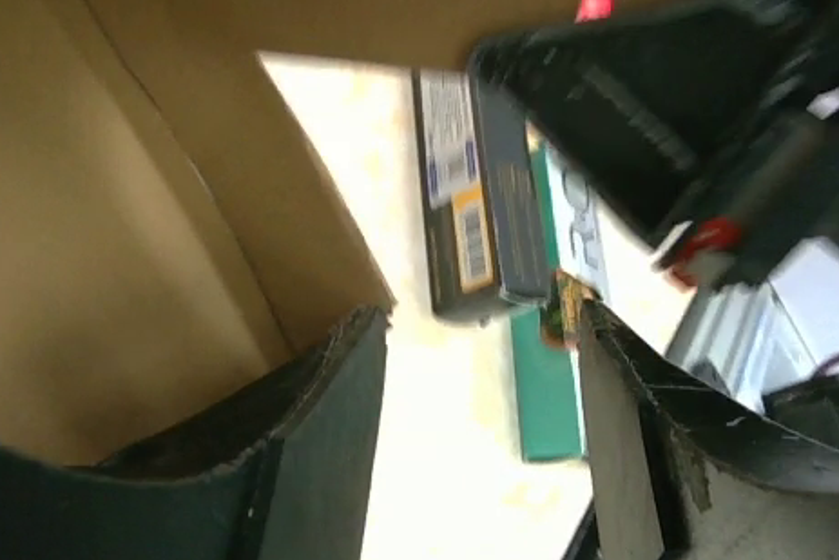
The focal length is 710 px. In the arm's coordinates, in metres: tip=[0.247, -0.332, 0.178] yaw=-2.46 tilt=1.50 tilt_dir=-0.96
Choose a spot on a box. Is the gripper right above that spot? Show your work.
Box: pixel (479, 202)
Going straight down, the gripper lands at: (156, 473)
Gap right in the image ≈ 0.111 m
Gap up in the image ≈ 0.153 m
Image right, in the arm's axes = (cos(yaw), sin(yaw)) = (cos(-2.46), sin(-2.46)) = (-0.777, -0.630)
Image up, in the arm's axes = (-sin(yaw), cos(yaw)) = (0.630, -0.777)
Move = gap right × image right + gap up × image up = 0.111 × (-0.777, -0.630) + 0.153 × (0.630, -0.777) = (0.010, -0.189) m
New position = tip + move = (0.247, -0.332) + (0.010, -0.189) = (0.257, -0.521) m
Distance to move = √(0.010² + (-0.189)²) = 0.189 m
Lined up (within 0.02 m)? 0.189 ≥ 0.02, so no
